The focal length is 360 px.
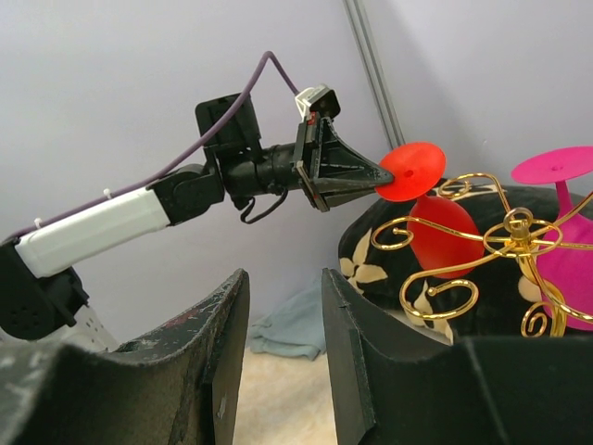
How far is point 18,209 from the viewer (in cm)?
70.7

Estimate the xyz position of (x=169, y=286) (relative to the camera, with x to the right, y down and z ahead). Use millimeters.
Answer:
(-296, 143, 842)

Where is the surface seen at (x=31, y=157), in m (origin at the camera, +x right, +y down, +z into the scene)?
(-0.516, -0.133, 0.698)

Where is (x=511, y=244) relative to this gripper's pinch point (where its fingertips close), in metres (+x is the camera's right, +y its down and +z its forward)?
(0.180, -0.005, 0.145)

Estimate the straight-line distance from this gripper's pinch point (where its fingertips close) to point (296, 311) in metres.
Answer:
0.74

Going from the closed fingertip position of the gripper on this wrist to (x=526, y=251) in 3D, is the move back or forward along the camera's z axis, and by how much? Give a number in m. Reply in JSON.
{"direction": "forward", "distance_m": 0.134}

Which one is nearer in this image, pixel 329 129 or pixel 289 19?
pixel 329 129

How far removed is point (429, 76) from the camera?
0.79 m

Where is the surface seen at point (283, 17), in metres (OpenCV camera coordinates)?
(-0.030, -0.471, 0.815)

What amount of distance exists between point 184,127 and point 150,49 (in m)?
0.17

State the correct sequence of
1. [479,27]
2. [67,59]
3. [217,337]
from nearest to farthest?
[217,337] < [479,27] < [67,59]

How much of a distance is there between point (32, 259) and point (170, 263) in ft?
1.34

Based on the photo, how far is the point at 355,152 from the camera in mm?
403

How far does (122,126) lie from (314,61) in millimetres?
458

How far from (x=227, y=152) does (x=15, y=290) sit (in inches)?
11.85

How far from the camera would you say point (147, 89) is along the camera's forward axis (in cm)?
74.7

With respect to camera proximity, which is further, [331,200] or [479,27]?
[479,27]

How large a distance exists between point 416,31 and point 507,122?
0.27 m

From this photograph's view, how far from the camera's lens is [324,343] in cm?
74.0

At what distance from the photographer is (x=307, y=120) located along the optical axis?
42.4 cm

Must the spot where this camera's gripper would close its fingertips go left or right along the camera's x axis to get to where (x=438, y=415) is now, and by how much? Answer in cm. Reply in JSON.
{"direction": "right", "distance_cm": 2.1}

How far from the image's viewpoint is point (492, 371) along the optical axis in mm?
33

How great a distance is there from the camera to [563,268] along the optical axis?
0.35 meters

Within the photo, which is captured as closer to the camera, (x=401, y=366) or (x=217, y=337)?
(x=401, y=366)

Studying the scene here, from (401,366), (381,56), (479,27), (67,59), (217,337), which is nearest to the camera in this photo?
(401,366)

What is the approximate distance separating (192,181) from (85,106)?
0.45 metres

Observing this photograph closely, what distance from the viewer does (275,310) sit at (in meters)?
0.92
